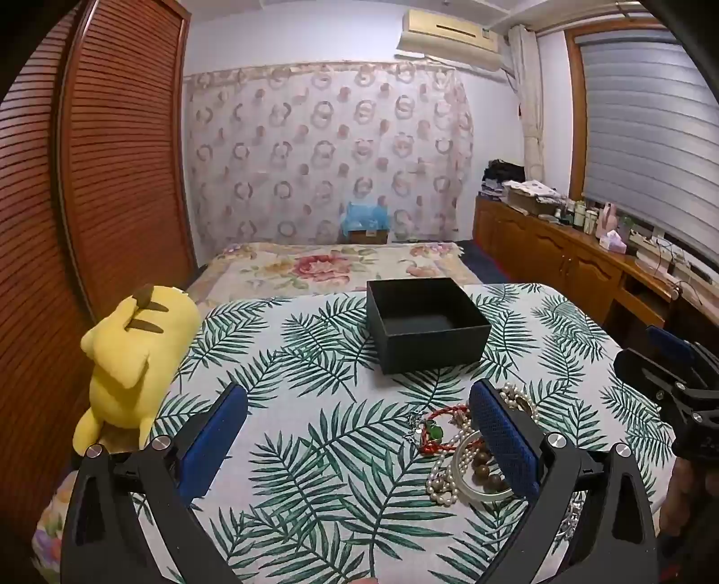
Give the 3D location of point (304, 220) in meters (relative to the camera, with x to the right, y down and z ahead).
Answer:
(-0.436, -0.678, 2.093)

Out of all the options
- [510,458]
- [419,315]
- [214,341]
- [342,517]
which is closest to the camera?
[510,458]

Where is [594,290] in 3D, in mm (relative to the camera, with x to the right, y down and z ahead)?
(1222, -78, 1046)

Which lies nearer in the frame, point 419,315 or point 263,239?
point 419,315

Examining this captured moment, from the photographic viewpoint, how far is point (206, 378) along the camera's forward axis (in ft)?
0.948

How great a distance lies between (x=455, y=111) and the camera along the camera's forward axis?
1.737 metres

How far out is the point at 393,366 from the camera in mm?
300

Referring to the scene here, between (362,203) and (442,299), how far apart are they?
1891 mm

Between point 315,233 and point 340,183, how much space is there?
452 mm

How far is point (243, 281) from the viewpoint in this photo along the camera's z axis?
1089 mm

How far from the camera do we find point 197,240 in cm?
202.2

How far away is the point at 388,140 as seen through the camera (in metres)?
1.863

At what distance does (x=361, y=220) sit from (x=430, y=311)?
1.807 metres

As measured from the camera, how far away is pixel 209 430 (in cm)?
7.4

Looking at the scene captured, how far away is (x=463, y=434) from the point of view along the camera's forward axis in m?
0.229

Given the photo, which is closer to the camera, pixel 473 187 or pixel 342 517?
pixel 342 517

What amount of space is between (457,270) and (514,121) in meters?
1.789

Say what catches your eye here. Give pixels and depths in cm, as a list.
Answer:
- yellow plush toy (135, 360): 38.9 cm
- floral bedspread (333, 265): 128.9 cm
